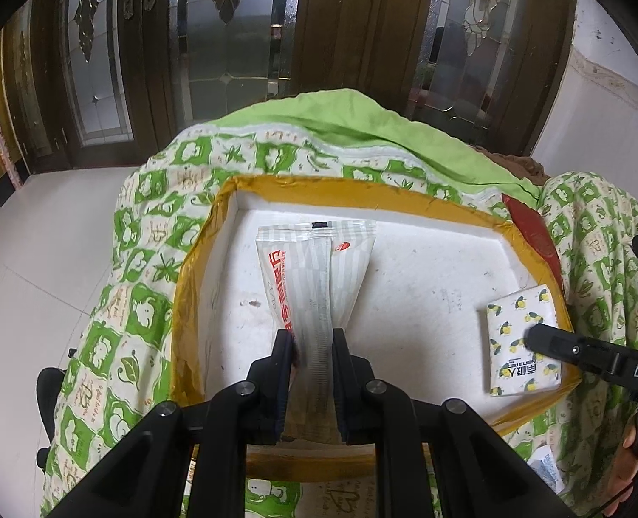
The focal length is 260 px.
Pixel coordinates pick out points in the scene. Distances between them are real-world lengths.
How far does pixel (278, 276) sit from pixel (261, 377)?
Close to 5.9 cm.
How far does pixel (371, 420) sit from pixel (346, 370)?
Close to 2.3 cm.
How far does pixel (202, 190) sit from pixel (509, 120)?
Close to 111.5 cm.
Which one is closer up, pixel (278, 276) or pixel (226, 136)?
Pixel (278, 276) is closer.
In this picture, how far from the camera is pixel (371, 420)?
The camera is 6.5 cm from pixel (371, 420).
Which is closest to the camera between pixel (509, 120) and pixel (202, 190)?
Pretty sure it's pixel (202, 190).
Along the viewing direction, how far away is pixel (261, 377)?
It's about 8.4 cm away.
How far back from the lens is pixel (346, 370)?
It's about 8.5 cm away.
